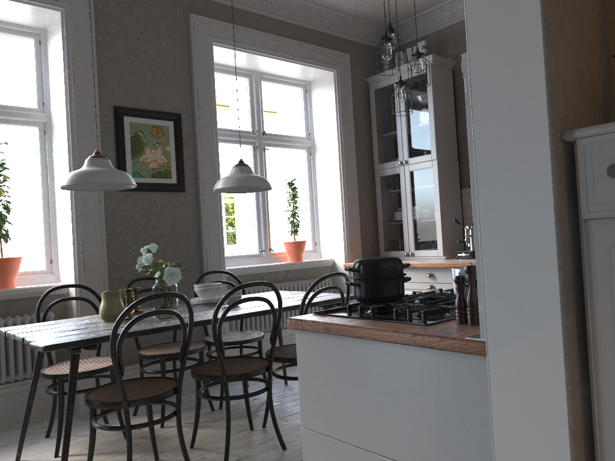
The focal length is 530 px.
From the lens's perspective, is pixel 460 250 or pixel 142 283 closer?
pixel 142 283

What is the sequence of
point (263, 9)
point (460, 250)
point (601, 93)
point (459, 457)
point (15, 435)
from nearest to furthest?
point (601, 93), point (459, 457), point (15, 435), point (263, 9), point (460, 250)

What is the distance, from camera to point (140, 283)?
3.90 metres

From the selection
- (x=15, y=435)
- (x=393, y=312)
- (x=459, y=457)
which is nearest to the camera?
(x=459, y=457)

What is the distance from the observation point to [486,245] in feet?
3.77

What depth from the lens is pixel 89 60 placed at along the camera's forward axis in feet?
12.2

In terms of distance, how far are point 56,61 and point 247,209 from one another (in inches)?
219

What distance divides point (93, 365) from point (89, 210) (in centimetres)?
109

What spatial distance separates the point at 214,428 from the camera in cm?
322

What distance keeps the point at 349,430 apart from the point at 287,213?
27.3ft

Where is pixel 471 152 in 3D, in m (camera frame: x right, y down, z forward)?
(0.32, -0.18, 1.22)

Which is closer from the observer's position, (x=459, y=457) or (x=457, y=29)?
(x=459, y=457)

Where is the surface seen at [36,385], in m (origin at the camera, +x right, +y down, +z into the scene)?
(-1.60, 0.85, 2.90)

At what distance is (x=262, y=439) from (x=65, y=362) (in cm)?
134

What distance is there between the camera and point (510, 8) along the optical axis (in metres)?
1.09

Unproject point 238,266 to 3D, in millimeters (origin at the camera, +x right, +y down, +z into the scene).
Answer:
(-843, 328, 4886)

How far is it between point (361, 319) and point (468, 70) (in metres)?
0.80

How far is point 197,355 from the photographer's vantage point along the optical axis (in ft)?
13.5

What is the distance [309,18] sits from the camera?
509 cm

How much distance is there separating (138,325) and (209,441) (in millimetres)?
830

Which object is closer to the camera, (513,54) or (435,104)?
(513,54)

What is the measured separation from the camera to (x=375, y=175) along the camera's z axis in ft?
18.1

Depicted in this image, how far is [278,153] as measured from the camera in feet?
31.9
